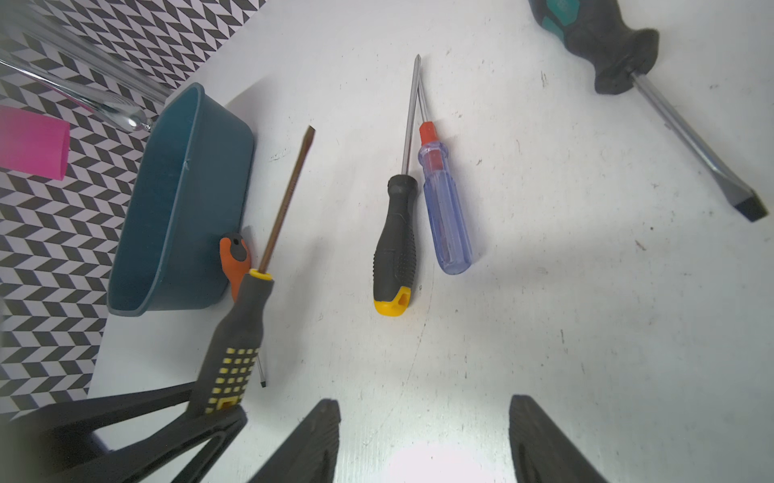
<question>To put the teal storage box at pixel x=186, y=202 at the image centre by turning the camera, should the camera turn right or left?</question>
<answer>left</answer>
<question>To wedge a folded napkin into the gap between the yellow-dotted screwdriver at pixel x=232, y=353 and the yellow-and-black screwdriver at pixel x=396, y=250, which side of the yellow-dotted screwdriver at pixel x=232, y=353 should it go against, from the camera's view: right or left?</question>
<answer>right</answer>
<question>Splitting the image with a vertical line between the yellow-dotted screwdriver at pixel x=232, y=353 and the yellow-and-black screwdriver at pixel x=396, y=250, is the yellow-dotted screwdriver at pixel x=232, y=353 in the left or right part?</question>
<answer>left</answer>
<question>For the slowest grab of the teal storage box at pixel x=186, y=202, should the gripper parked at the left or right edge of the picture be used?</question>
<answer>right</answer>
